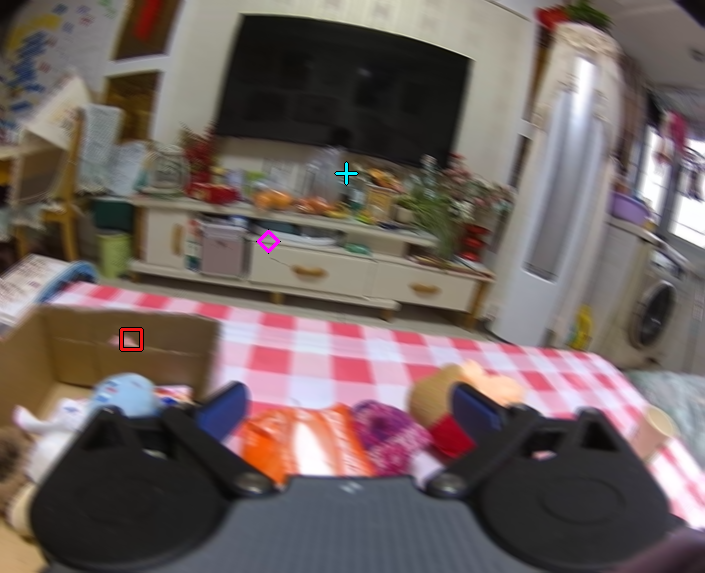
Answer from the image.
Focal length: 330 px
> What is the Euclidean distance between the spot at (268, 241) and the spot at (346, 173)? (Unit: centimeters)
49.5 centimetres
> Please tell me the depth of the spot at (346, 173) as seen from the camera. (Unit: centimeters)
140.6 centimetres
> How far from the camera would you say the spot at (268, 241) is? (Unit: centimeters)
123.7 centimetres
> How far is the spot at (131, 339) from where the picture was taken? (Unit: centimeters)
24.4 centimetres
